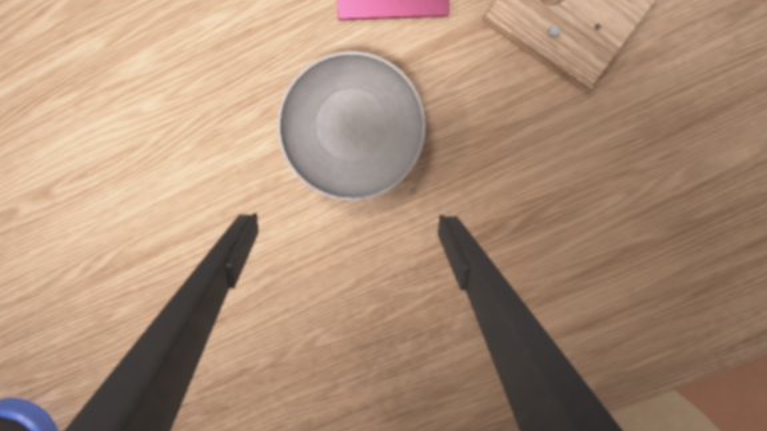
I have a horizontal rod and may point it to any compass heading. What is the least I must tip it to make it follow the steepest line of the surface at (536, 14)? 0°
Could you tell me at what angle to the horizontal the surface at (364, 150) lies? 1°
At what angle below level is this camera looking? 74°
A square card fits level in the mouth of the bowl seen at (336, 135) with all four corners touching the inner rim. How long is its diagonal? 12 cm
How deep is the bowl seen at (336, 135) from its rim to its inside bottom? 4 cm
